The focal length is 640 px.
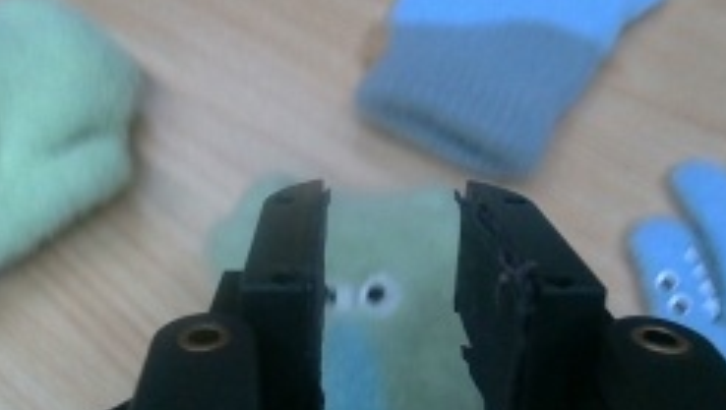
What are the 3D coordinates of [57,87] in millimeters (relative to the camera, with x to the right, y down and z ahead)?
(-83, -32, 170)

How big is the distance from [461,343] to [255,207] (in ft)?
0.242

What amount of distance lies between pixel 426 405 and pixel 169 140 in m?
0.113

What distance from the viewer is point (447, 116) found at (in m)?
0.185

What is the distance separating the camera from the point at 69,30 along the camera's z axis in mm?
180

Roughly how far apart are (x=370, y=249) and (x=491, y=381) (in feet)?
0.222

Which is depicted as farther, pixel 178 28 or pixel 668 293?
pixel 178 28

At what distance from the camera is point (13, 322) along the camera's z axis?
164 mm

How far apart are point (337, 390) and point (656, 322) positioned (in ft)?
0.258

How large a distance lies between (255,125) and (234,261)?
0.048 metres

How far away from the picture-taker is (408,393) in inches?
5.45

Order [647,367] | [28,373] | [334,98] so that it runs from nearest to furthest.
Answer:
[647,367]
[28,373]
[334,98]

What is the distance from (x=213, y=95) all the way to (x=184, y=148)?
0.022 meters

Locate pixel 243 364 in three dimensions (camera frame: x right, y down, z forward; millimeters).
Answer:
(-13, 17, 68)

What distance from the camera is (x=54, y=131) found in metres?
0.167

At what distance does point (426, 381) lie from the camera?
0.458 feet

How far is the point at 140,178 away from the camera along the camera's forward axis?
0.188m

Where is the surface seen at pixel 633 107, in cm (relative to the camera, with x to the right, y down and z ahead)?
(8.8, -3.2, 21.5)

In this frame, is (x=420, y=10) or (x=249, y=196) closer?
(x=249, y=196)

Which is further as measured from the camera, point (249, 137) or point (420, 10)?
point (420, 10)

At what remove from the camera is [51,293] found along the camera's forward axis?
0.168m

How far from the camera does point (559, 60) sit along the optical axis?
205 millimetres

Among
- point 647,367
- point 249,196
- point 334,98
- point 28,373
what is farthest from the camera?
point 334,98
